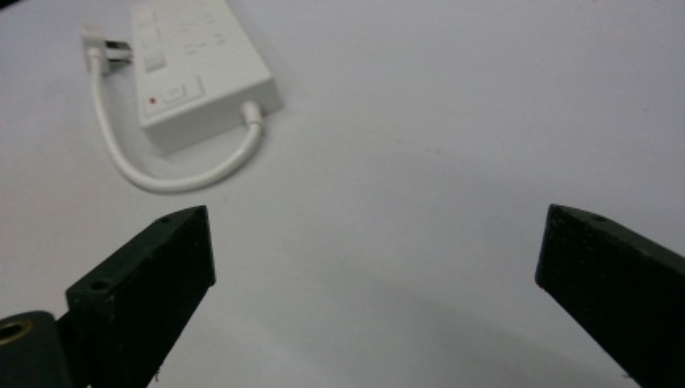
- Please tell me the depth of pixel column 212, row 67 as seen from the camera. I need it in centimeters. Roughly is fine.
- 24 centimeters
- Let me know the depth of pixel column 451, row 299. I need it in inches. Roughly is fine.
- 5 inches
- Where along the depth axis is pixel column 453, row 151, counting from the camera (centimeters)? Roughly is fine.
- 19 centimeters
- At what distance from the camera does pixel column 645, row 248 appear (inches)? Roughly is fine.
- 3 inches
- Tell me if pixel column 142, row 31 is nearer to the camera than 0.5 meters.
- yes
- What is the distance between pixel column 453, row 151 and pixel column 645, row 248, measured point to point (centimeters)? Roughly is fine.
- 13 centimeters
